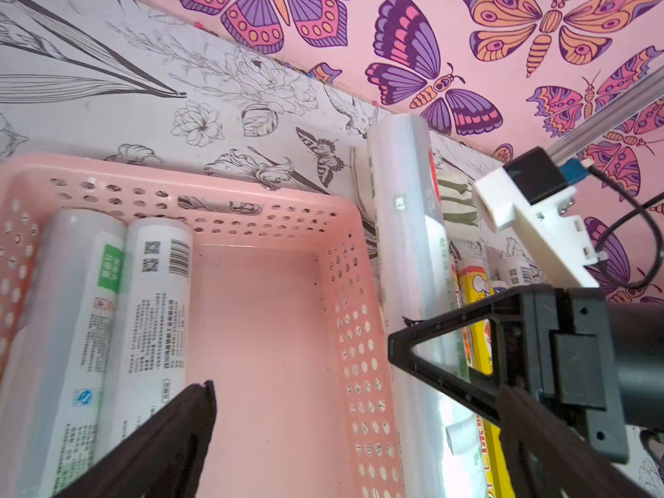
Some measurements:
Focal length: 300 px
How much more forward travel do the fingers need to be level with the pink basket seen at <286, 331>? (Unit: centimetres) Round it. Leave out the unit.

16

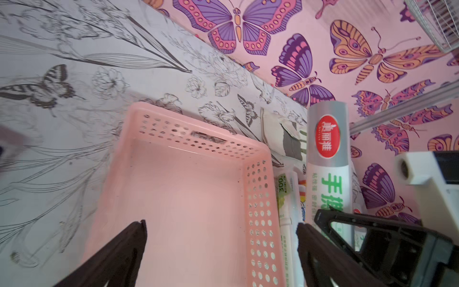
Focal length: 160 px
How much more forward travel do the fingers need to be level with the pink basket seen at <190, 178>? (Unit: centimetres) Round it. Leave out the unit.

17

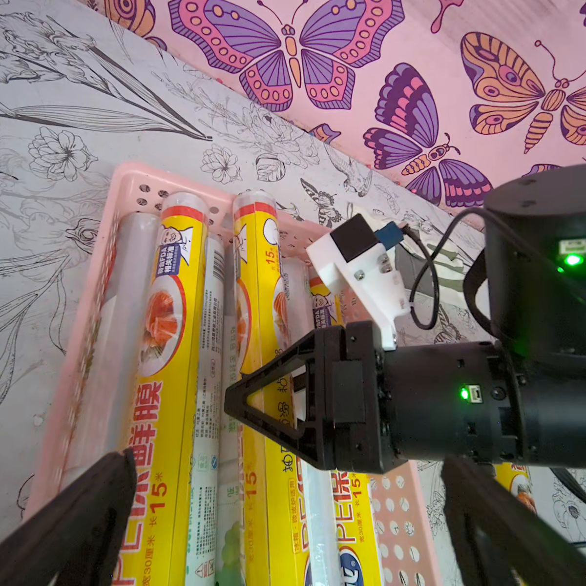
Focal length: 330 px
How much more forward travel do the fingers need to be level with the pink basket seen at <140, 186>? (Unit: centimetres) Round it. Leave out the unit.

21

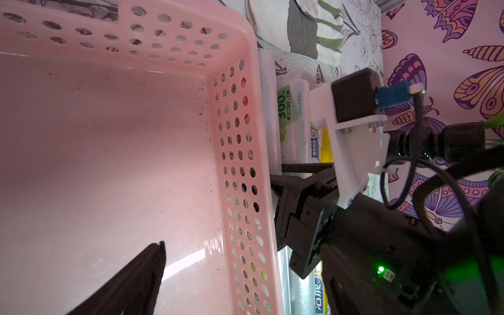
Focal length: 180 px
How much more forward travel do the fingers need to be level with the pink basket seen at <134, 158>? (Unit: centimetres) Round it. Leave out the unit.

8

